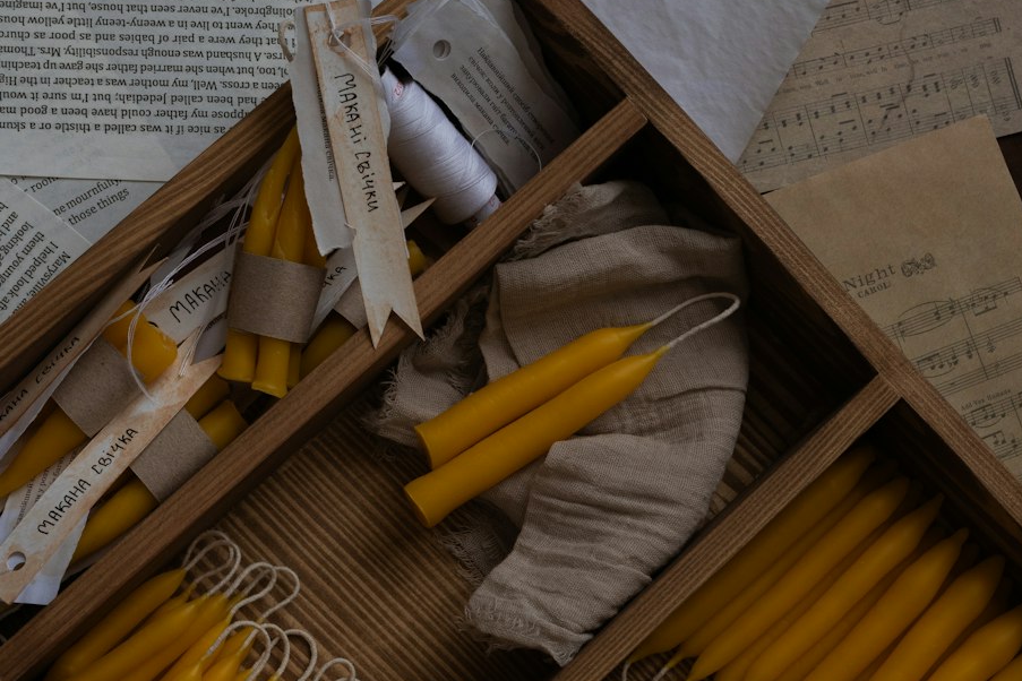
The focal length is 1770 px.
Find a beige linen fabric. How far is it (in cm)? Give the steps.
Location: (626, 450)
Opposite edges: (535, 647), (640, 186)
Apparent size = √((640 − 535)² + (647 − 186)²) = 473 px
True size ≈ 17.9 cm
Distance from the camera = focal length × true size / apparent size = 1770 × 17.9 / 473 = 67.0 cm
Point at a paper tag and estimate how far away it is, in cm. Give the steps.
Location: (362, 156)
Opposite edges: (335, 3), (379, 336)
Apparent size = √((379 − 335)² + (336 − 3)²) = 336 px
True size ≈ 12.1 cm
Distance from the camera = focal length × true size / apparent size = 1770 × 12.1 / 336 = 63.7 cm
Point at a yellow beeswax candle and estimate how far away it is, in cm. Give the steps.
Location: (529, 438)
Opposite edges: (413, 506), (663, 350)
Apparent size = √((663 − 413)² + (506 − 350)²) = 295 px
True size ≈ 11.1 cm
Distance from the camera = focal length × true size / apparent size = 1770 × 11.1 / 295 = 66.6 cm
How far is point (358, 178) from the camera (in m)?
0.638
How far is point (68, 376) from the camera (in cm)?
64.2
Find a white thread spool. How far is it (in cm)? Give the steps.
Location: (437, 155)
Opposite edges: (383, 74), (481, 220)
Apparent size = √((481 − 383)² + (220 − 74)²) = 176 px
True size ≈ 6.6 cm
Distance from the camera = focal length × true size / apparent size = 1770 × 6.6 / 176 = 66.4 cm
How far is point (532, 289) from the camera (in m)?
0.665
